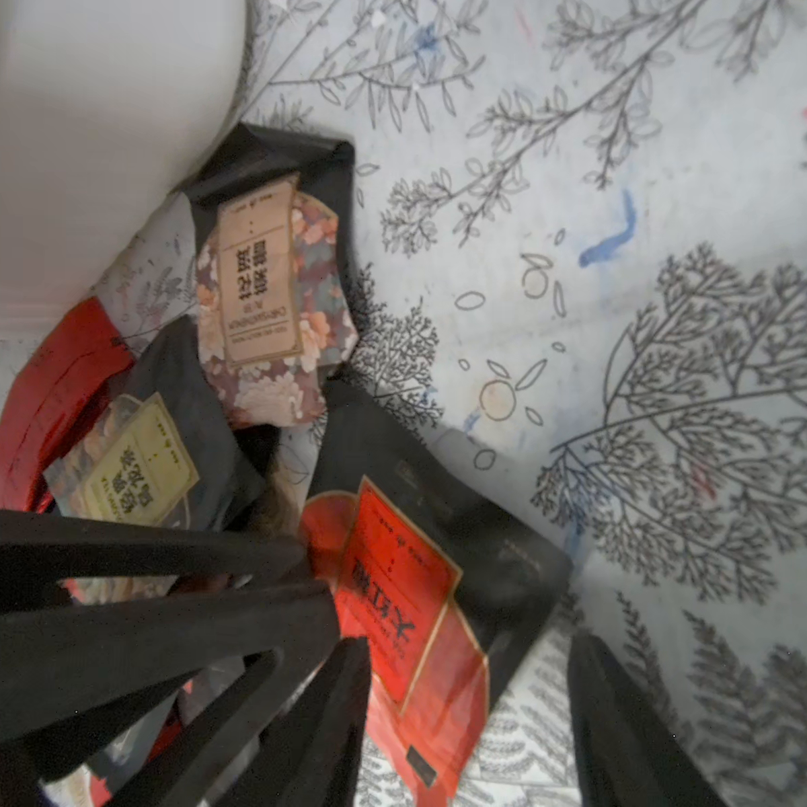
claw tip to the red-labelled sachet located at (409, 594) distance: 0.025 m
